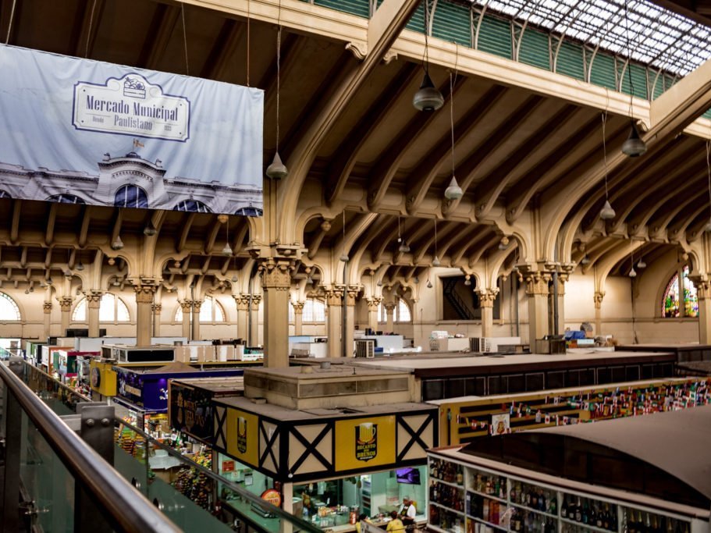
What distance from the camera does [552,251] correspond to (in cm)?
2153

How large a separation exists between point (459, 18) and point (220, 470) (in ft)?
39.5

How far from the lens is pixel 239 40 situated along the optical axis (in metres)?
12.8

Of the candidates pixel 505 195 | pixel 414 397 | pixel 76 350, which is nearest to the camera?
pixel 414 397

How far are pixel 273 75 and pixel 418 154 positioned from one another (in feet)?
19.5

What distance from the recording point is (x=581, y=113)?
1739 cm

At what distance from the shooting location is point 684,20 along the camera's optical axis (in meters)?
16.5

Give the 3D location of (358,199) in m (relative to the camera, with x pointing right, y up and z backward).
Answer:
(0.09, 2.01, -18.97)

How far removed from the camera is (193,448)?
1692cm

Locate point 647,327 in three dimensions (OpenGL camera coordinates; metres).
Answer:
(17.78, -3.71, -38.58)

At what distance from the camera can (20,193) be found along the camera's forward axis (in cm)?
879

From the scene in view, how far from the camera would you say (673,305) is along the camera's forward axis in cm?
3733

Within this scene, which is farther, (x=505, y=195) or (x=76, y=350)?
(x=76, y=350)

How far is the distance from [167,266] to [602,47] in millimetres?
25542

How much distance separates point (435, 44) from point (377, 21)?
1.65 m

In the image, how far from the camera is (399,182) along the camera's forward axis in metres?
19.7

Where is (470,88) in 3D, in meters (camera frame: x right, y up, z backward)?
(2.84, 4.40, -15.67)

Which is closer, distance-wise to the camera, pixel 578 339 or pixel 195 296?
pixel 578 339

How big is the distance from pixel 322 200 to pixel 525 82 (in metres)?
6.32

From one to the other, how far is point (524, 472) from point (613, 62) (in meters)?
12.6

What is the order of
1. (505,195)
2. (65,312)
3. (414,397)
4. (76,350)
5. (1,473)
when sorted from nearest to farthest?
(1,473)
(414,397)
(505,195)
(76,350)
(65,312)

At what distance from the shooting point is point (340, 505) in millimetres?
14977

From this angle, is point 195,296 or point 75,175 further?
point 195,296
